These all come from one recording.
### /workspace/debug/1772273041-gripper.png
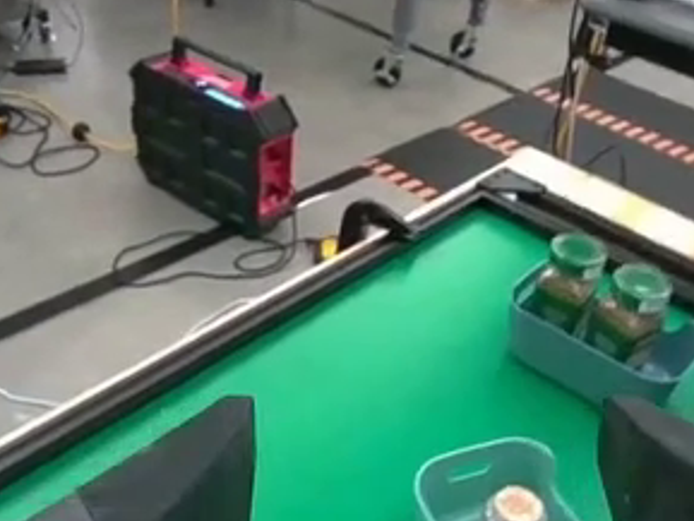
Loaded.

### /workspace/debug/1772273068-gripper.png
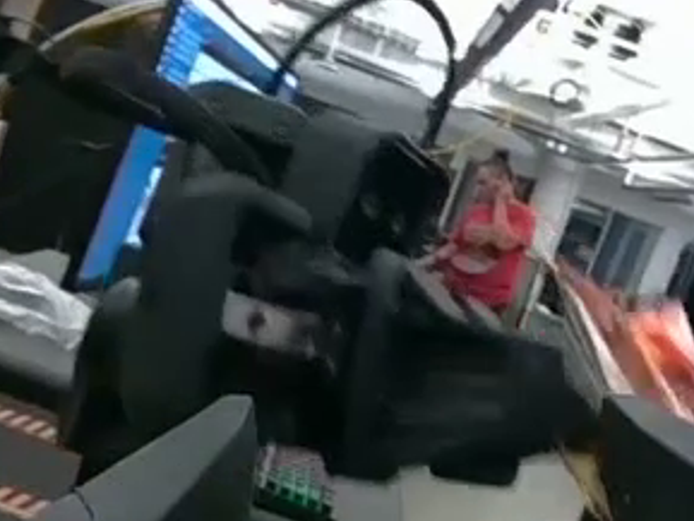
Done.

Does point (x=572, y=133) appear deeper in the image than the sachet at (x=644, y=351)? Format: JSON {"result": true}
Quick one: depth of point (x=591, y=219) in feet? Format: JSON {"result_ft": 17.5}
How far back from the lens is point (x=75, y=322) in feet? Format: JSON {"result_ft": 3.8}
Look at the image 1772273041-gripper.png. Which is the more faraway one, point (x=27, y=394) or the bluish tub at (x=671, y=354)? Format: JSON {"result": "point (x=27, y=394)"}
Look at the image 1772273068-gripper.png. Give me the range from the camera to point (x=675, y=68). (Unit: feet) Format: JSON {"result_ft": 15.9}
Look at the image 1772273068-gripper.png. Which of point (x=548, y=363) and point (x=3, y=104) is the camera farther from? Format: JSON {"result": "point (x=3, y=104)"}
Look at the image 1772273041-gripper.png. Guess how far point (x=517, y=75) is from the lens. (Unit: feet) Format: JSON {"result_ft": 11.7}
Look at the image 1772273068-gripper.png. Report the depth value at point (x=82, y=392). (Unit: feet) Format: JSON {"result_ft": 1.0}
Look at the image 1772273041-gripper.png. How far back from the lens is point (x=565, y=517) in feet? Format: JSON {"result_ft": 1.6}
